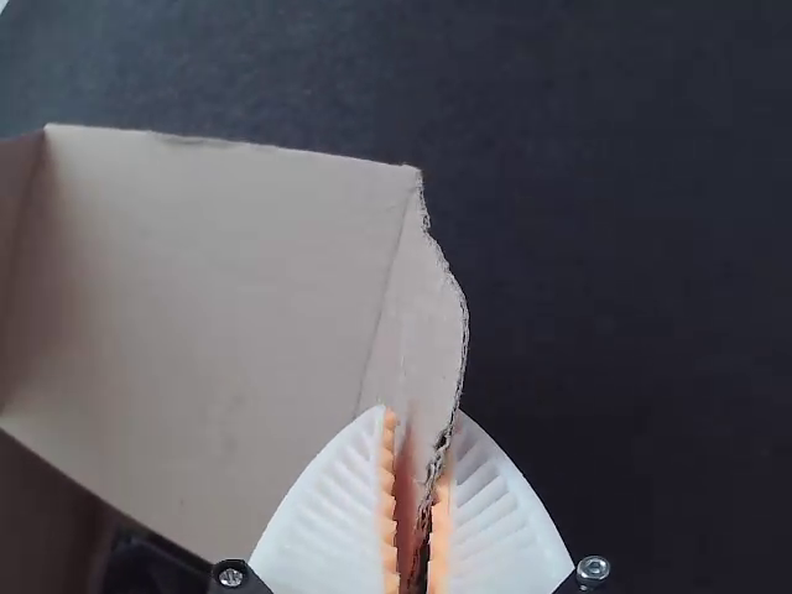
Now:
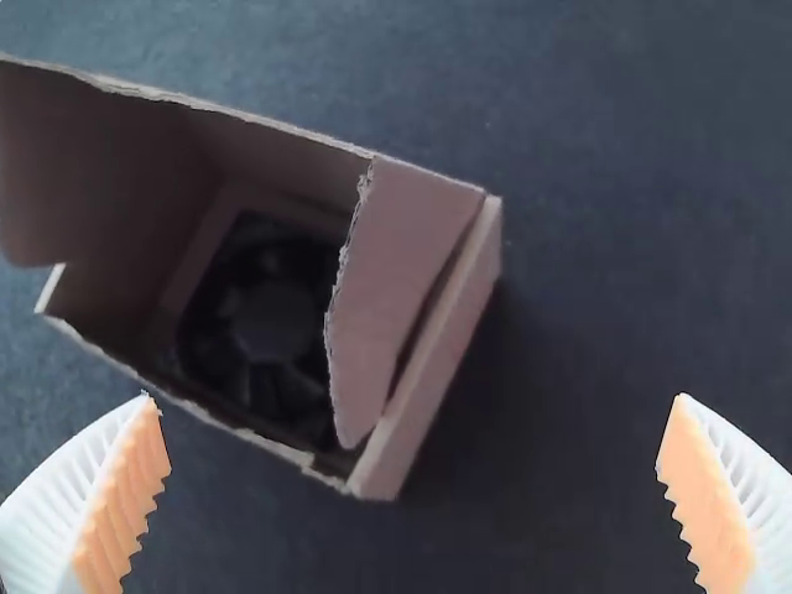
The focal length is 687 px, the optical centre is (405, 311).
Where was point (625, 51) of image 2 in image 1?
[565, 178]
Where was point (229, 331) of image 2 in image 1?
out of view
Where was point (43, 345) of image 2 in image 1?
out of view
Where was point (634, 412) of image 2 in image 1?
out of view
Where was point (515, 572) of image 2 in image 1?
out of view
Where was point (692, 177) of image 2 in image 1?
[677, 367]
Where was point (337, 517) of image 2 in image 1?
out of view
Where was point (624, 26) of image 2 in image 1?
[560, 134]
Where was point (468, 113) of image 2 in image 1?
hidden
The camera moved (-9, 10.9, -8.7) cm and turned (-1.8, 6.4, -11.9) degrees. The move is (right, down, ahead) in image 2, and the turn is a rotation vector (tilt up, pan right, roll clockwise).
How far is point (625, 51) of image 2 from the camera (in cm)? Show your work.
Match in image 1: (565, 178)
Lens distortion: too large to triangulate
Depth: about 38.4 cm
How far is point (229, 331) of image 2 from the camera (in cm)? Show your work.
Match in image 1: out of view, so can't triangulate
Depth: about 32.4 cm
